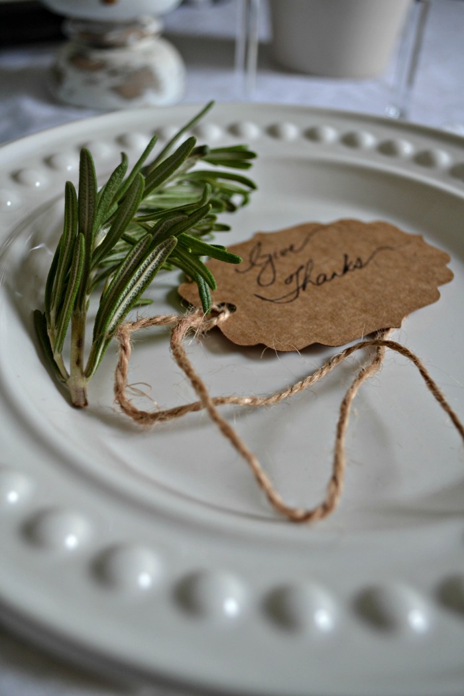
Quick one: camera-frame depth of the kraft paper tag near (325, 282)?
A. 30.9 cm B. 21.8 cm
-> A
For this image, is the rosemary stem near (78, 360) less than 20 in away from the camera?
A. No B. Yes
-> B
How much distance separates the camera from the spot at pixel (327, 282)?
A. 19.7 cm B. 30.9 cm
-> B
